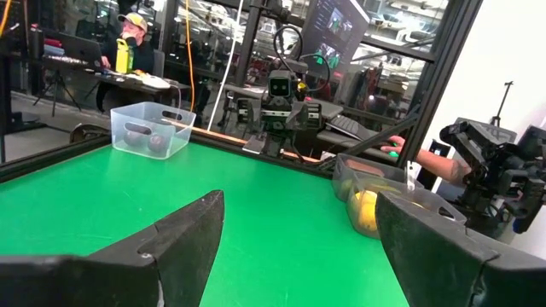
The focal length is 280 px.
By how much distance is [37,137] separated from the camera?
7.765 feet

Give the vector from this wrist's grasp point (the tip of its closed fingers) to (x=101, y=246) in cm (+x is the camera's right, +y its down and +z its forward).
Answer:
(-21.6, 8.8, 21.5)

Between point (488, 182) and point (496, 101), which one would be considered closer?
point (488, 182)

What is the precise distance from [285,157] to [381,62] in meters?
3.237

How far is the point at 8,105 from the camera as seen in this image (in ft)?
7.589

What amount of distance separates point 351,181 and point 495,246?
578 millimetres

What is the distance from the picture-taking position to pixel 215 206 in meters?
0.094

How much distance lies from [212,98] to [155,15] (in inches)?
46.14

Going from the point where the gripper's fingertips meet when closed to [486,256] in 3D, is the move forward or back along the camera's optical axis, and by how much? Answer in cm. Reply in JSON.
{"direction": "back", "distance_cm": 4.9}

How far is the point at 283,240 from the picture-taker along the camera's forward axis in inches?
17.23

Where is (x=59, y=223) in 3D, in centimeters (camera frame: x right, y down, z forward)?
(-26.9, 8.4, 33.9)

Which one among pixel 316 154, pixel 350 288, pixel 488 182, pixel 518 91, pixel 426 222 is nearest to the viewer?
pixel 426 222

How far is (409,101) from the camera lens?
350.1 centimetres

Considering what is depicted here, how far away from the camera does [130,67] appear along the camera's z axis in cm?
224.2

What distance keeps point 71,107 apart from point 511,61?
16.627 feet

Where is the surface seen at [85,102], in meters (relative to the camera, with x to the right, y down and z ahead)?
(-2.199, -0.621, 3.171)

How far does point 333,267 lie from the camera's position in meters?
0.403

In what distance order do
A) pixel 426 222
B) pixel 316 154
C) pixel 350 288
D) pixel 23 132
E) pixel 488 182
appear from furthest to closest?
pixel 23 132 → pixel 316 154 → pixel 488 182 → pixel 350 288 → pixel 426 222

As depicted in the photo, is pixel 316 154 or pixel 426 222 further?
pixel 316 154

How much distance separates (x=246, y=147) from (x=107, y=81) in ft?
5.322

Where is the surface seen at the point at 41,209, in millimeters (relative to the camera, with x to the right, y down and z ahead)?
(-305, 69, 356)

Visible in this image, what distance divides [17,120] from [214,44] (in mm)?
2094

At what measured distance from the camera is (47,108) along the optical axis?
3086 mm

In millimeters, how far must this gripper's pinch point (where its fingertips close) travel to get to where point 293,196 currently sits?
498

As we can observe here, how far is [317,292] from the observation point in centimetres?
34.6

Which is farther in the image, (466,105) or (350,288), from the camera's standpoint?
(466,105)

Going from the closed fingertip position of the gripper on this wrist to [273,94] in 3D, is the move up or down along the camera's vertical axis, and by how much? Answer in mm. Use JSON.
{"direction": "up", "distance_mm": 156}
